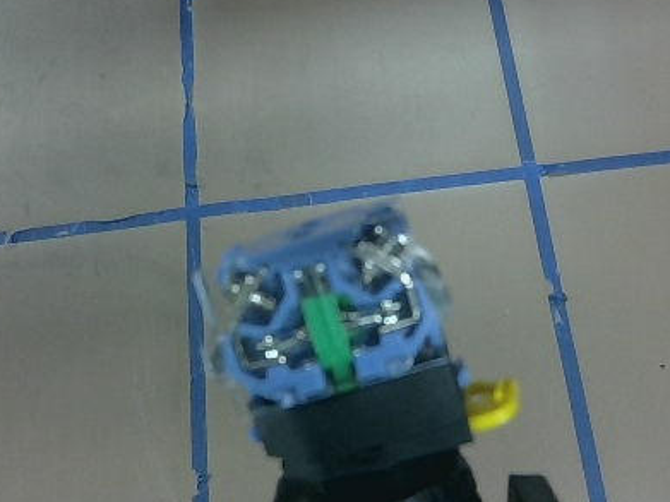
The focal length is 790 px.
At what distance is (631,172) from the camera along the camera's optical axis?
0.546m

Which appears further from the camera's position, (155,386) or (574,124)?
(574,124)

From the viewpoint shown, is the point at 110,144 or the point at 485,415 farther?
the point at 110,144

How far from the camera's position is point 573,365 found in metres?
0.503

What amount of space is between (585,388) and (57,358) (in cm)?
34.5

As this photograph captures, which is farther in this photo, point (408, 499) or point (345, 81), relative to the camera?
point (345, 81)

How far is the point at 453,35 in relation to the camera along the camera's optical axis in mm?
597

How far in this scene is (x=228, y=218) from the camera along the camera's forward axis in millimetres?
560

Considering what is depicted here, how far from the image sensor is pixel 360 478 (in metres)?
0.122

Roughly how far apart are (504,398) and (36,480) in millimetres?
457

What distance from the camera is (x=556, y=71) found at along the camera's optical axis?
1.900ft

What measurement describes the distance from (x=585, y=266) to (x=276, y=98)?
9.96 inches

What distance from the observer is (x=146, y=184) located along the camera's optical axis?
57.5cm

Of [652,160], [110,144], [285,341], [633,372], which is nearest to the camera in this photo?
[285,341]

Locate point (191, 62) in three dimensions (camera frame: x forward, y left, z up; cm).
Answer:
(60.9, 11.1, 14.5)

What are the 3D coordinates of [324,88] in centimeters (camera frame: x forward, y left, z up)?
(59.1, 0.8, 12.2)

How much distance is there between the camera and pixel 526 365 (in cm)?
50.6

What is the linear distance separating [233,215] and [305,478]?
449 mm

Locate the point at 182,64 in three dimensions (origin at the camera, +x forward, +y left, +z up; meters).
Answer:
(0.609, 0.117, 0.144)

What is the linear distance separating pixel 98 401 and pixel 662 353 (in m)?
0.364

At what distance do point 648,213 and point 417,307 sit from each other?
1.527 feet

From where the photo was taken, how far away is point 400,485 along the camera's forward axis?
122 millimetres

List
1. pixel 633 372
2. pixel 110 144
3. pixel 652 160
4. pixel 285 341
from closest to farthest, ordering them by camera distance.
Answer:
pixel 285 341 < pixel 633 372 < pixel 652 160 < pixel 110 144
